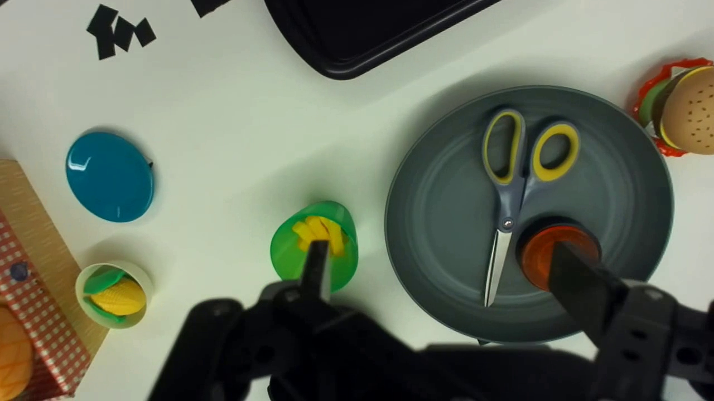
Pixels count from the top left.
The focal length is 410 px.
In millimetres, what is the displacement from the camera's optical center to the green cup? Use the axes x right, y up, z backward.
[-63, -45, -352]

